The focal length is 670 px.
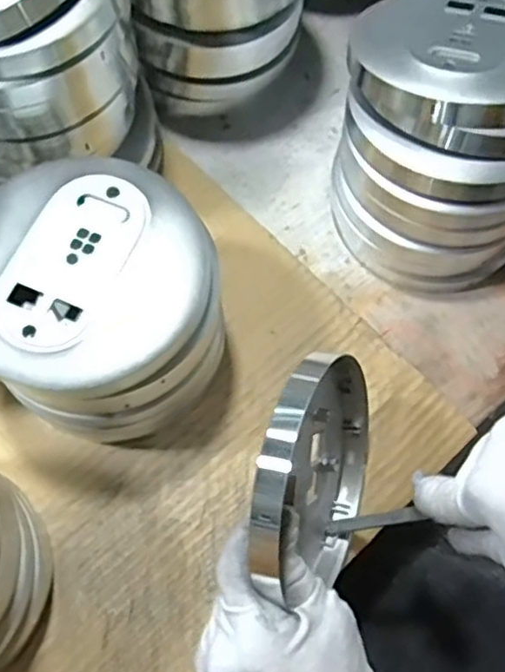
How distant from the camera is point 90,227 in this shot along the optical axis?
1.165 feet

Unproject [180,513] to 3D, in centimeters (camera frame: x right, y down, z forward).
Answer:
(-4.4, 10.9, 40.9)

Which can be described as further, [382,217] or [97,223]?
[382,217]

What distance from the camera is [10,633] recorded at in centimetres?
35.0

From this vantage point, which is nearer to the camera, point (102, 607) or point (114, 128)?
point (102, 607)

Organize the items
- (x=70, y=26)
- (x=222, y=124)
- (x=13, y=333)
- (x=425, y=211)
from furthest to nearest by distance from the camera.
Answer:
(x=222, y=124), (x=425, y=211), (x=70, y=26), (x=13, y=333)

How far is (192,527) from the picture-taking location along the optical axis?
406 mm

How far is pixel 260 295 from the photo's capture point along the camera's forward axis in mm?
462

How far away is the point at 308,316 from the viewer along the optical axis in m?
0.46

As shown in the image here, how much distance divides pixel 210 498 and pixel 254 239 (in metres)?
0.18

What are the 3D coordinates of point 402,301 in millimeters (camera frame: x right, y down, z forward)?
(105, -24, 470)

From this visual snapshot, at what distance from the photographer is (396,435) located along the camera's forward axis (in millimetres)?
430

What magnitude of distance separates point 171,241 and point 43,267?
0.07 metres

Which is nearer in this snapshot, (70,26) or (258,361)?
(70,26)

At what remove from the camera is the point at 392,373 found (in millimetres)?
440

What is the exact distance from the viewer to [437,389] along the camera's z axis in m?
0.44

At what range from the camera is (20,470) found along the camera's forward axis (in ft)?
1.35

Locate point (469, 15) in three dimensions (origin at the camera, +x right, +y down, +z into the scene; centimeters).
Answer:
(13.1, -19.3, 41.8)

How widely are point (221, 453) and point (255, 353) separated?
71 millimetres

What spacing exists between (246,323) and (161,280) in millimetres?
118

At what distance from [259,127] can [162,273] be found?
0.733ft

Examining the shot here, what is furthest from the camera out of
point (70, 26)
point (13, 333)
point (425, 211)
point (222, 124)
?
point (222, 124)

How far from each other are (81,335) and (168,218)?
0.255 ft
